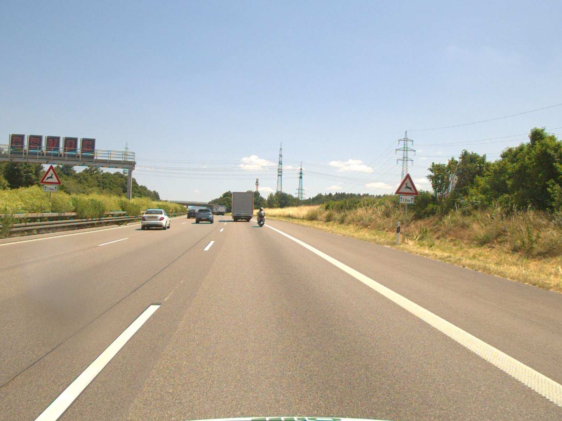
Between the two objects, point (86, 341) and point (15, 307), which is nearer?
point (86, 341)

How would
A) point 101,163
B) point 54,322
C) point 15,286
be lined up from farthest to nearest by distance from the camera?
point 101,163, point 15,286, point 54,322

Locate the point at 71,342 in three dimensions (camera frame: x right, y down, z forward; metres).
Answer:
(-2.38, 1.43, 6.41)

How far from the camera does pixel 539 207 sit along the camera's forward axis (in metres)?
23.0

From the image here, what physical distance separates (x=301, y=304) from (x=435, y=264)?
8226 mm

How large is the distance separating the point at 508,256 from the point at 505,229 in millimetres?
3425

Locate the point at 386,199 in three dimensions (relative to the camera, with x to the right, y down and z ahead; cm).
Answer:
(864, -85, 4680)

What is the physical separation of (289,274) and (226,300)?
412 cm

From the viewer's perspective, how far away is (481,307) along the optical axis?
9186 millimetres

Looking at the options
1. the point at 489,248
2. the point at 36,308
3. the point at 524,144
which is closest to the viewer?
the point at 36,308

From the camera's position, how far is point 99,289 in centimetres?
1037

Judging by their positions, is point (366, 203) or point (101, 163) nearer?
point (366, 203)

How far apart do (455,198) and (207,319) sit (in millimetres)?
26518

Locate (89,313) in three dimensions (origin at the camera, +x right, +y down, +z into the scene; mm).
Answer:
(-2774, 1421, 8150)

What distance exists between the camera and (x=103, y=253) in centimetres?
1876

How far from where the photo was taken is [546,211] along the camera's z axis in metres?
21.9

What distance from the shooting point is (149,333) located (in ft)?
22.5

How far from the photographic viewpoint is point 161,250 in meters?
20.2

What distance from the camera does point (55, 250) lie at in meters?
20.0

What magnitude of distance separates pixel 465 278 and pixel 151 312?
25.4 feet

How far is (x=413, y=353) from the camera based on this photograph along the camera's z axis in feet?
20.0

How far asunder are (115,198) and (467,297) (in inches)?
1751

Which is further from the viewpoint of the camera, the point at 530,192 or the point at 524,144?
the point at 524,144
